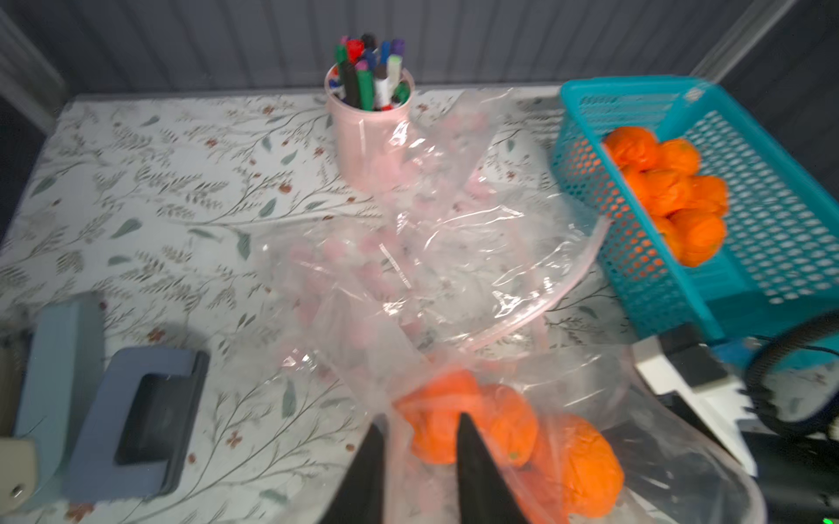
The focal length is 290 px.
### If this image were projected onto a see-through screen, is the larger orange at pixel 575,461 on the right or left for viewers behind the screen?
left

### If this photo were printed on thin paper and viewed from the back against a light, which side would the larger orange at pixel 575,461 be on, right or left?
left

